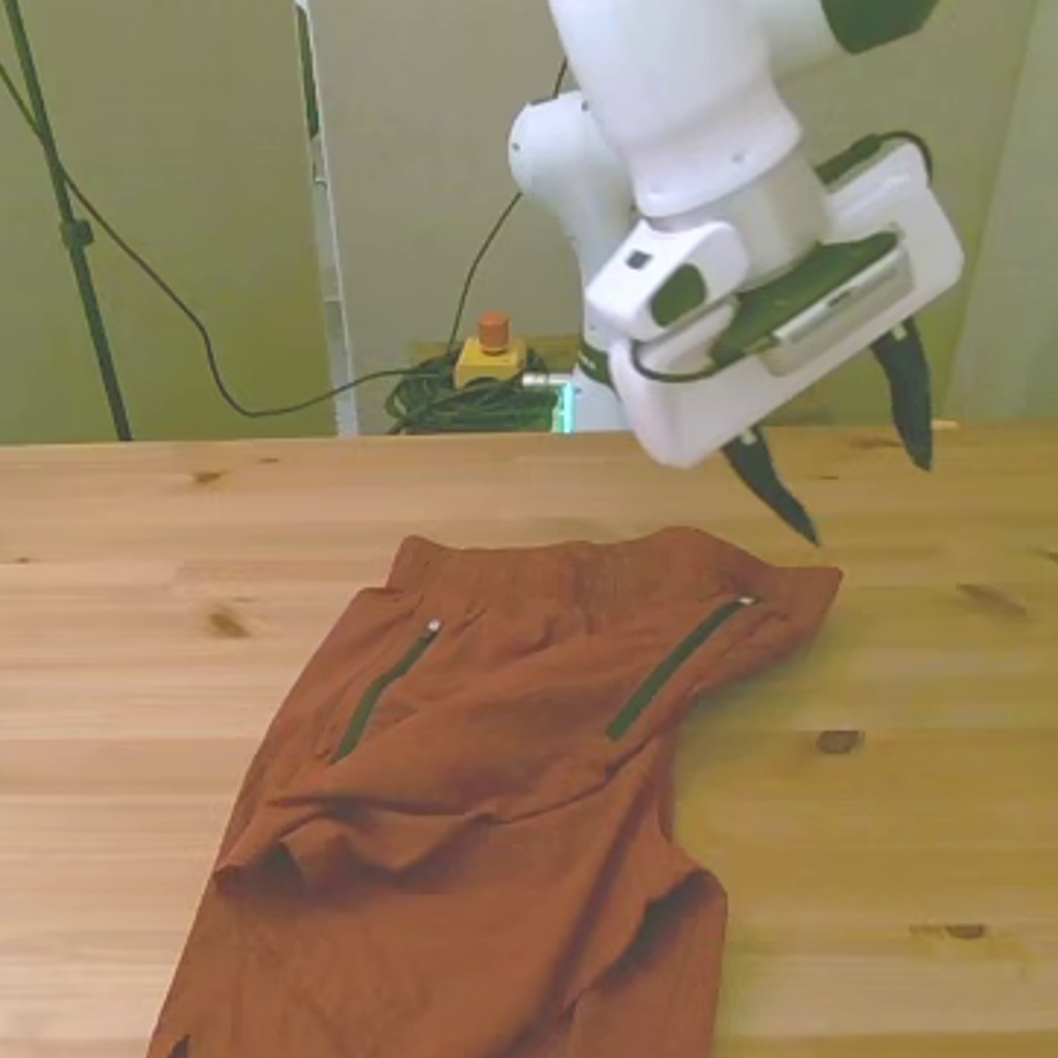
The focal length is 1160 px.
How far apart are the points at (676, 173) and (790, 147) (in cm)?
5.8
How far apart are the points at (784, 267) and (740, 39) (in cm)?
10.7
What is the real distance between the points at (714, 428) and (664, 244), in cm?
10.1
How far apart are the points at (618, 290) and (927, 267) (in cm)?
16.9
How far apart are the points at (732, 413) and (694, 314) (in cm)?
6.8
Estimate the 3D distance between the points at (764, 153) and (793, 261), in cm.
5.4
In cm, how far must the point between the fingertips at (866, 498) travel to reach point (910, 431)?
4.6
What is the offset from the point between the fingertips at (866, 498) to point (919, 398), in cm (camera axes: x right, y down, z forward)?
2.0, -5.5, -2.8
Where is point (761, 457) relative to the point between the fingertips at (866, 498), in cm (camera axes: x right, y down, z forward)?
-7.2, -2.2, -4.1
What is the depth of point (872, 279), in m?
0.605
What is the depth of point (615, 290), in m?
0.590
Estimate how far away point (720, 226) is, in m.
0.551
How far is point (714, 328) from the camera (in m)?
0.587
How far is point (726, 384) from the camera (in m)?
0.604
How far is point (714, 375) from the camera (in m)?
0.601
